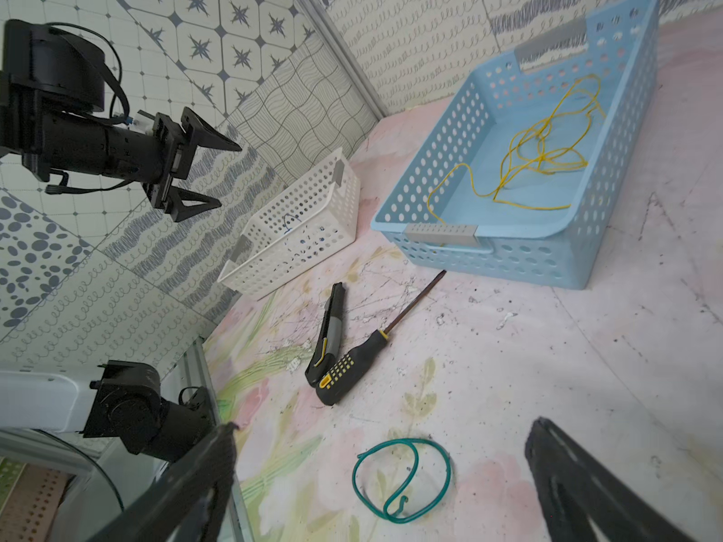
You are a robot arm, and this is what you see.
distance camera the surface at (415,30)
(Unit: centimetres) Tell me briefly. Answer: The surface at (415,30) sits 61.0 centimetres from the camera.
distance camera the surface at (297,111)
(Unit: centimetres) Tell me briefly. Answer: The surface at (297,111) sits 76.2 centimetres from the camera.
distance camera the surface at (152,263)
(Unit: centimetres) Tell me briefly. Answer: The surface at (152,263) sits 66.3 centimetres from the camera.
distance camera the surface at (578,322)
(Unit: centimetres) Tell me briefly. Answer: The surface at (578,322) sits 22.5 centimetres from the camera.
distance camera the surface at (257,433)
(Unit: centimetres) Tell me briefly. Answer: The surface at (257,433) sits 39.6 centimetres from the camera.
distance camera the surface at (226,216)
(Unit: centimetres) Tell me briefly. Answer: The surface at (226,216) sits 72.0 centimetres from the camera.
